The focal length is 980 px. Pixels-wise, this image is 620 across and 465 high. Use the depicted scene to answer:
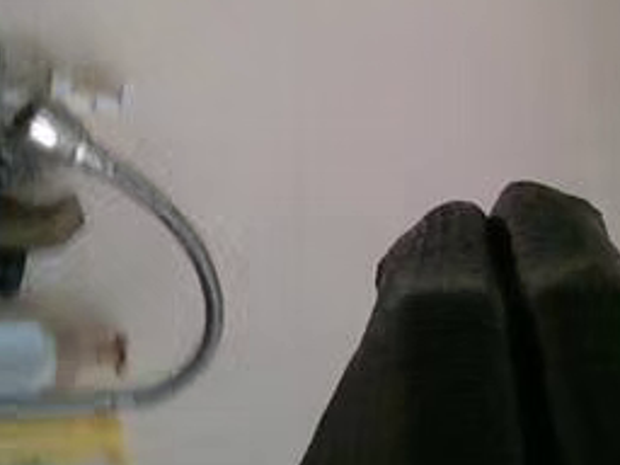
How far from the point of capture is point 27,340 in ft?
2.683

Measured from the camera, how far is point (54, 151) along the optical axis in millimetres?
850

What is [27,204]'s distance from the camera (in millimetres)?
818

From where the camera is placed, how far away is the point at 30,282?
0.868 m

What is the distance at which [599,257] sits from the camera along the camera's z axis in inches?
2.93

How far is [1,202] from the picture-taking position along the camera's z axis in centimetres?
81.6
